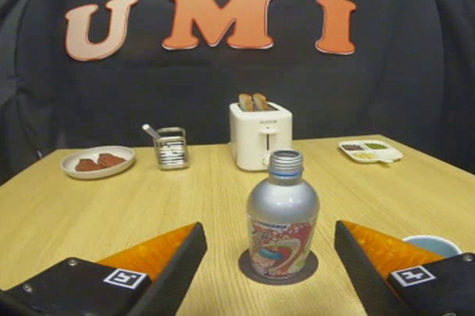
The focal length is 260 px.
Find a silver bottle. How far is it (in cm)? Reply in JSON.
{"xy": [282, 222], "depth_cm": 20.0}
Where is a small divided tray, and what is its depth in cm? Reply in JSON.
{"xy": [370, 150], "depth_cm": 64.7}
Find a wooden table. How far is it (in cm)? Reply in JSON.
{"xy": [69, 214], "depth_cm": 31.9}
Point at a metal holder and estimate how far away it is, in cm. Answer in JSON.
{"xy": [170, 147], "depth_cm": 51.7}
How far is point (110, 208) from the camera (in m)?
0.355
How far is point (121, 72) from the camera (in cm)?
67.3
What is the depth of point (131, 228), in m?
0.312
